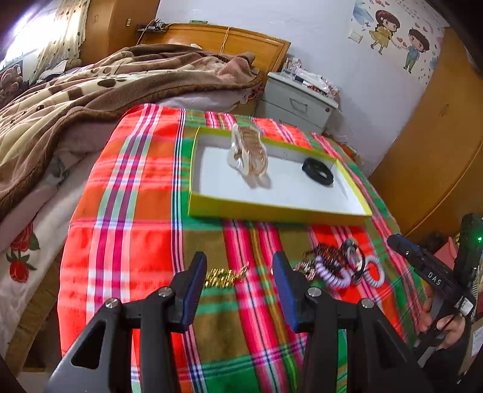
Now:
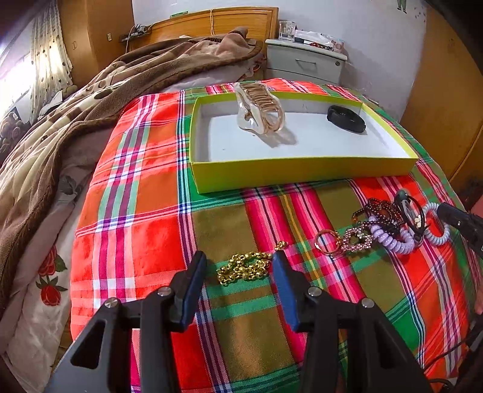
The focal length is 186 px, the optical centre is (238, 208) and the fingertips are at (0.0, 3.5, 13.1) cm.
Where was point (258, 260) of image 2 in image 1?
[228, 274]
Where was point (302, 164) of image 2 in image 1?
[272, 210]
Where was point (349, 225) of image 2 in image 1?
[299, 260]
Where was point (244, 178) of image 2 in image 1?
[226, 211]
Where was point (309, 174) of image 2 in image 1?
[276, 217]
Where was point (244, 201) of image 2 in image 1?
[223, 229]
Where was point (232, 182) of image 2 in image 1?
[216, 212]
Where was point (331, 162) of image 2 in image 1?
[296, 211]
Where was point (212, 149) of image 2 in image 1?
[203, 179]
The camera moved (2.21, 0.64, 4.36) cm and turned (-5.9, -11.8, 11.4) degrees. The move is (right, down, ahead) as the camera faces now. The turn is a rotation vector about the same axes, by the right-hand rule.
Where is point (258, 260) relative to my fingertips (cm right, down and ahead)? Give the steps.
Match in image 1: (228, 274)
Lens distortion: small
With the camera's turn undone = (228, 274) rotated by (5.9, 11.8, -11.4) degrees = (277, 251)
Parallax in x = 277 - 258 = 19 px
Pixels from centre = 277 - 238 = 39 px
Depth = (focal length * move right - pixels from centre * move ahead) / parallax = (186 * 2.21 - 39 * 4.36) / 19 = (411.06 - 170.04) / 19 = 241.02 / 19 = 12.7 cm
Right of the camera ≈ 1.4 cm
Down from the camera ≈ 3.7 cm
Offset = (right, down, depth) - fingertips = (1.4, 3.7, 12.7) - (0.0, 3.5, 13.1) = (1.4, 0.2, -0.4) cm
Between the fingers? yes
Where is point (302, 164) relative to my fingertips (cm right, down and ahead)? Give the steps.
Match in image 1: (272, 210)
Lens distortion: too large to triangulate
Depth by eye ≈ 14.1 cm
Right of the camera ≈ 5.1 cm
Down from the camera ≈ -3.5 cm
Offset = (right, down, depth) - fingertips = (5.1, -3.5, 14.1) - (0.0, 3.5, 13.1) = (5.1, -7.0, 1.0) cm
Between the fingers? no
